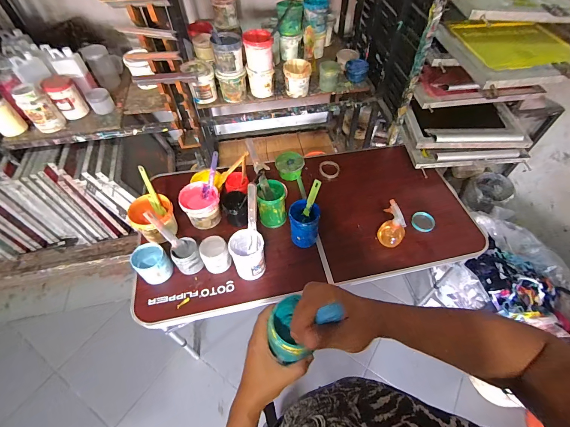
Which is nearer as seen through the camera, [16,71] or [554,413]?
[554,413]

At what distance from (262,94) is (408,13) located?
0.659m

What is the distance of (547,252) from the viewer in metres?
1.264

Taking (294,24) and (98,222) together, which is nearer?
(294,24)

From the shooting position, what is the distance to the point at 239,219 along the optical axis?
101.7 centimetres

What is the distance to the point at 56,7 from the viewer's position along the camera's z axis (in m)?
1.436

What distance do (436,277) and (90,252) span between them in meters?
1.794

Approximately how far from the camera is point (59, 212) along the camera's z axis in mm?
1451

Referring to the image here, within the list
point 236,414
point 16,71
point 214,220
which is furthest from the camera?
point 16,71

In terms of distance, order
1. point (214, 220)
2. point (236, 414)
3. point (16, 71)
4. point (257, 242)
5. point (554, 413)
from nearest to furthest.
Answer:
point (554, 413)
point (236, 414)
point (257, 242)
point (214, 220)
point (16, 71)

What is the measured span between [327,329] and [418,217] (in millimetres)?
903

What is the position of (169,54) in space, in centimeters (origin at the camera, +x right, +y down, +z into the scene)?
(-36.4, -50.9, 94.3)

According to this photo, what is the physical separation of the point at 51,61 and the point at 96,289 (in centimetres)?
109.6

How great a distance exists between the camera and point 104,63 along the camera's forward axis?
133.2 cm

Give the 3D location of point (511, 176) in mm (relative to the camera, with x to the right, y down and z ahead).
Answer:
(1336, -221, 1617)

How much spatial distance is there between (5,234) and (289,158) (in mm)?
1450

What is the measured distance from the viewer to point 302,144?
202.2cm

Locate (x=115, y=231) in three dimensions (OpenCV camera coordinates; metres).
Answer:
(-0.920, 0.096, 1.654)

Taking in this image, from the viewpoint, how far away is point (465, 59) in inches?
32.49

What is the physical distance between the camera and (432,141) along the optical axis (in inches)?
41.68

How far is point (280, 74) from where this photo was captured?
143.6 cm

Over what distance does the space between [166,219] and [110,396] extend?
97.4cm

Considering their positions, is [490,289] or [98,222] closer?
[490,289]
